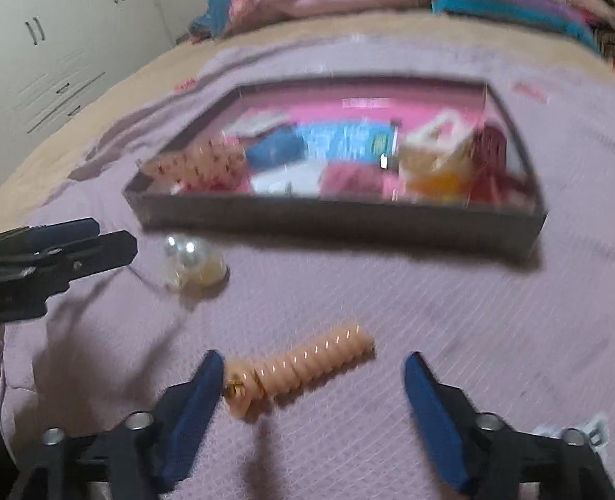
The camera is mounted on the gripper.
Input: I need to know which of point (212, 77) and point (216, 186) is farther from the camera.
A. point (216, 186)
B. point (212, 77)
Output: B
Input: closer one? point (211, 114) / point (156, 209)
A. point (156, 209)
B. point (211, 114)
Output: A
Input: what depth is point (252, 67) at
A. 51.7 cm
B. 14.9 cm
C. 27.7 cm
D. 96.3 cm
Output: A
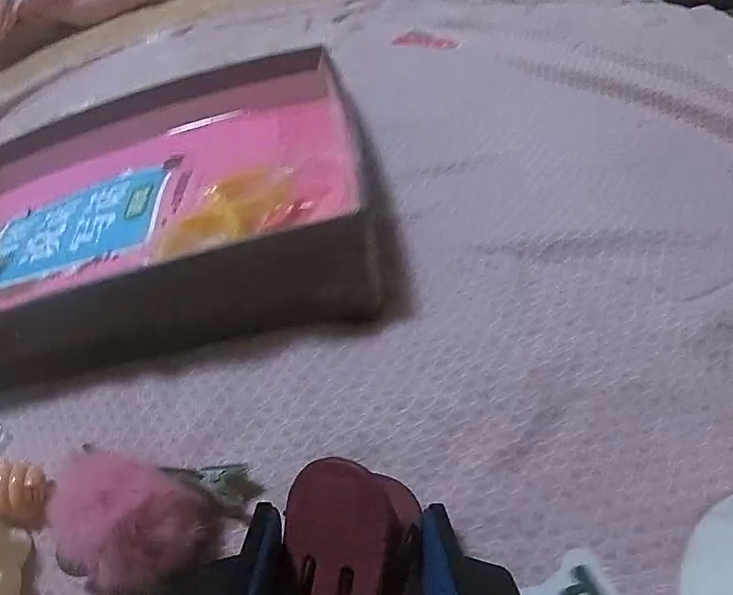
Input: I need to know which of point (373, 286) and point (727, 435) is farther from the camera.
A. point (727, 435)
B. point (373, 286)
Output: B
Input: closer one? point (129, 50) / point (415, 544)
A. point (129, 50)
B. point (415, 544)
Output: B
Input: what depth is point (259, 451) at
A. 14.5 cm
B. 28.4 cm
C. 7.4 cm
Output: A
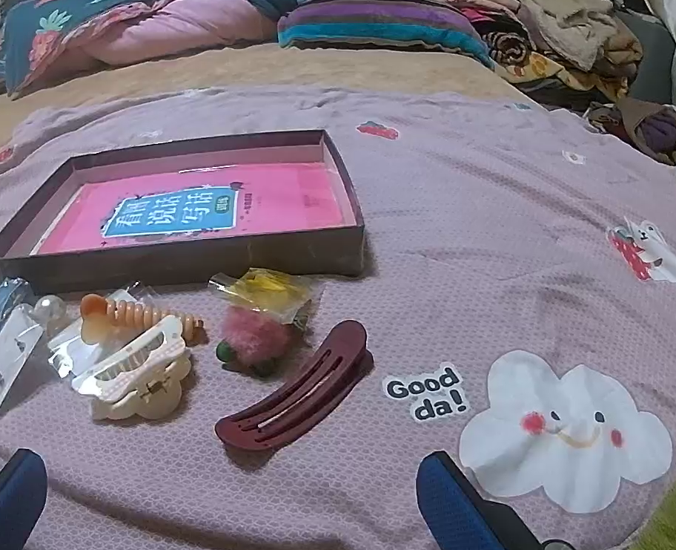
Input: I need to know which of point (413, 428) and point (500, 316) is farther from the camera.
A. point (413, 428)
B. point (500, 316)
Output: B
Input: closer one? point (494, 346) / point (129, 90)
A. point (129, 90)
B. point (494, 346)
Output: B
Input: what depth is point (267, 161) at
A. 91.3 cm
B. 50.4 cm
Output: B
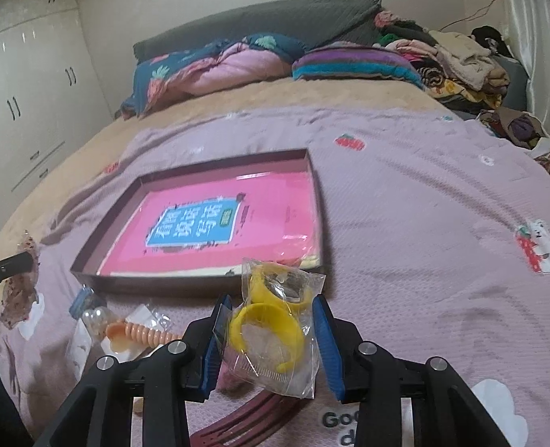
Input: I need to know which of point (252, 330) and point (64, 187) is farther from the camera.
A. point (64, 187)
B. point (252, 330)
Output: A
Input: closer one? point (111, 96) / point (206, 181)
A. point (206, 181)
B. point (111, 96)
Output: A
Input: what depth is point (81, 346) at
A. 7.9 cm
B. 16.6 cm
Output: B
